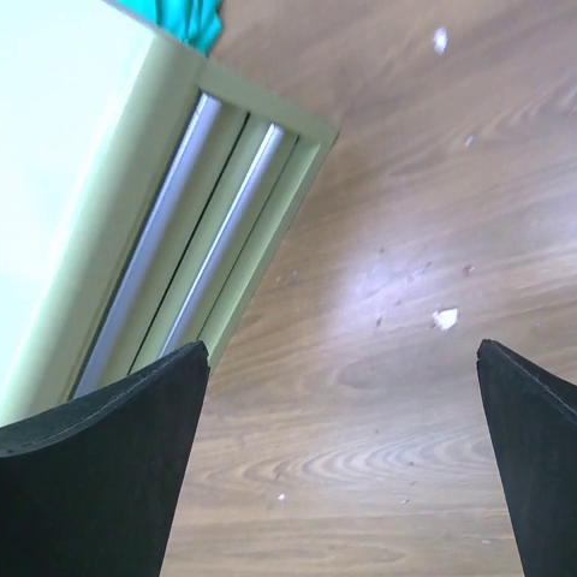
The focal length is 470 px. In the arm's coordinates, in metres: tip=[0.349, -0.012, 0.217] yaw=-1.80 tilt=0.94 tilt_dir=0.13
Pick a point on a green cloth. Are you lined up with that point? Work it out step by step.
Green cloth: pixel (192, 21)
Going straight down, the gripper lands at: (476, 313)
Error right in the image ≈ -0.234 m
Error up in the image ≈ 0.251 m
Image right, in the arm's axes = (cos(yaw), sin(yaw)) = (cos(-1.80), sin(-1.80)) = (-0.227, -0.974)
Image up, in the arm's axes = (-sin(yaw), cos(yaw)) = (0.974, -0.227)
Move = error right · image right + error up · image up = -0.234 · (-0.227, -0.974) + 0.251 · (0.974, -0.227) = (0.298, 0.171) m
Target = tip + move = (0.349, -0.012) + (0.298, 0.171) = (0.647, 0.159) m
Distance to move = √(0.298² + 0.171²) = 0.344 m
Lined up (within 0.02 m)? 0.344 ≥ 0.02, so no
